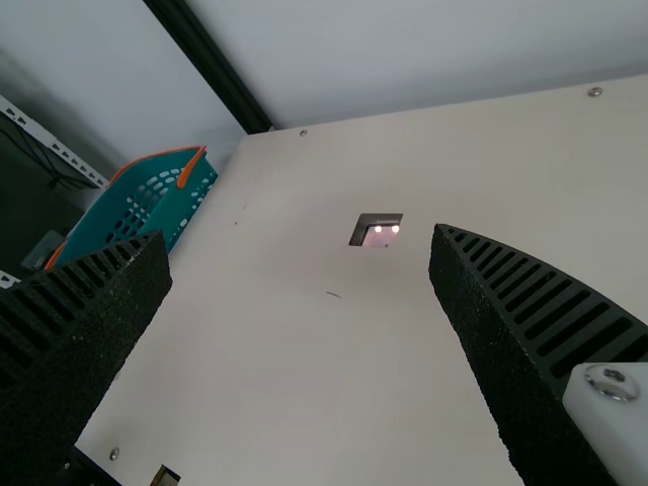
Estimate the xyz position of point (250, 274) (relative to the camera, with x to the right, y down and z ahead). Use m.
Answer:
(-0.106, 0.046, 0.569)

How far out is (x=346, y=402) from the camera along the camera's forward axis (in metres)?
0.392

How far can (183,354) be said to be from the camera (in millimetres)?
540

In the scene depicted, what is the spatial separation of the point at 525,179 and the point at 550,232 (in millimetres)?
75

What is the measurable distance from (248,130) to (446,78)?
0.403m

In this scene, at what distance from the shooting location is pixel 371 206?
0.529m

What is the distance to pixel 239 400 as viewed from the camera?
45.4 centimetres

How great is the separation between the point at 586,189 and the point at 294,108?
53.6 cm

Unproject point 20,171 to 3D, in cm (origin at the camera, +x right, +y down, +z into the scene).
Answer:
(-85.0, -19.8, 109.9)

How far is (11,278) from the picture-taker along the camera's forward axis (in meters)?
1.041

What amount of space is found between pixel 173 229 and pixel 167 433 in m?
0.358

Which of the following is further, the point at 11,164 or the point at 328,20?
the point at 11,164

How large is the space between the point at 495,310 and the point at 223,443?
43.1cm

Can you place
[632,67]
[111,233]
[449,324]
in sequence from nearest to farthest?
[449,324] → [632,67] → [111,233]

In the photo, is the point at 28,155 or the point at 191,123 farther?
the point at 28,155

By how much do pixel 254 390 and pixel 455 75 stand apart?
51.3 centimetres

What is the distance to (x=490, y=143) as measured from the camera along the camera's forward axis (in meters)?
0.490

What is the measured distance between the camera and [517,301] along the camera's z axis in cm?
8.2

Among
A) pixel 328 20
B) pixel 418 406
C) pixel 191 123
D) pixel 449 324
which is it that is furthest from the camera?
pixel 191 123

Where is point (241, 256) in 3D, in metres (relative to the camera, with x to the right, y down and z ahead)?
(-0.126, 0.021, 0.602)

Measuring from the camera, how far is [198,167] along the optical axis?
75.9cm

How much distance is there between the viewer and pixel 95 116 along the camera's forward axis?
1110 mm

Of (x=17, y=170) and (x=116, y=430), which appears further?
(x=17, y=170)
